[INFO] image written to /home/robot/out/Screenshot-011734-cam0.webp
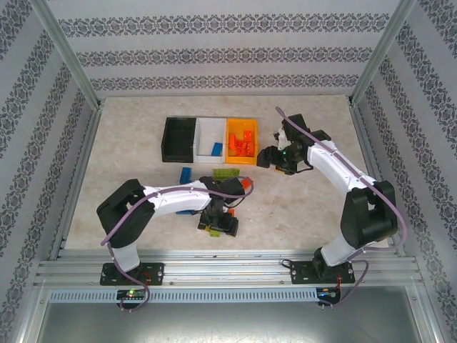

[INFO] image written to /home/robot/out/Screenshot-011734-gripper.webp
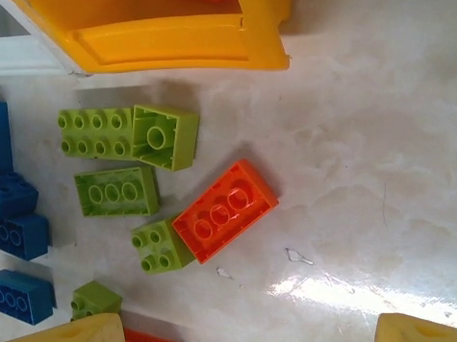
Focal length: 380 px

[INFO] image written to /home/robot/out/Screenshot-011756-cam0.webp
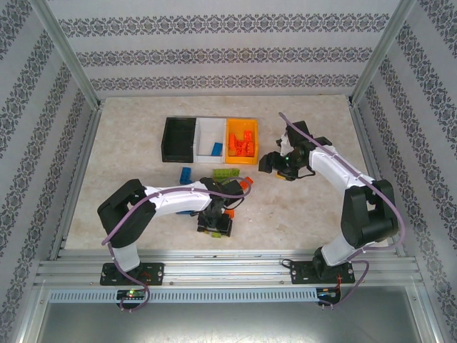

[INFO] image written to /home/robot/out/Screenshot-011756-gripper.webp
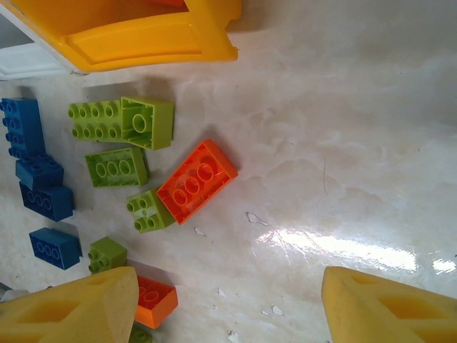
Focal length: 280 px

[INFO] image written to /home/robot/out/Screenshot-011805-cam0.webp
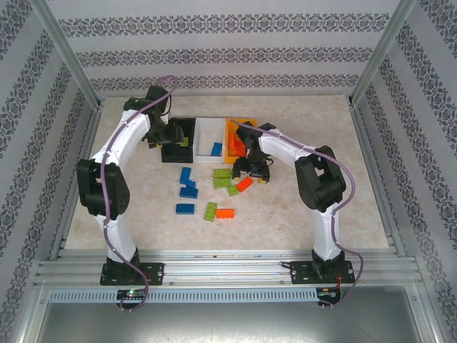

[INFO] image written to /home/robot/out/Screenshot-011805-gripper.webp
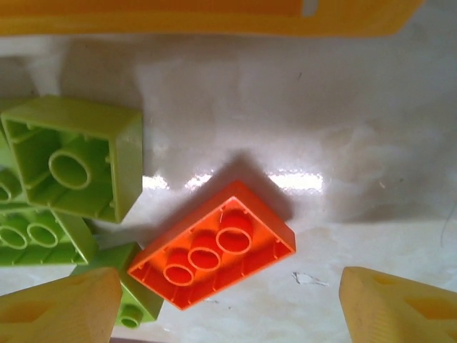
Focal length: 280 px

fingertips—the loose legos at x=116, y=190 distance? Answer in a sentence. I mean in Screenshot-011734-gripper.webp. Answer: That's about 7 inches.
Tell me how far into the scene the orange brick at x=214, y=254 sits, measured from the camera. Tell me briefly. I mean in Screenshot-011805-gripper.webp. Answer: About 4 inches from the camera.
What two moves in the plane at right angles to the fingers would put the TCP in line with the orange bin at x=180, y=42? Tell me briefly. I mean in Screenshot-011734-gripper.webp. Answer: 1 inch left and 2 inches up, roughly.
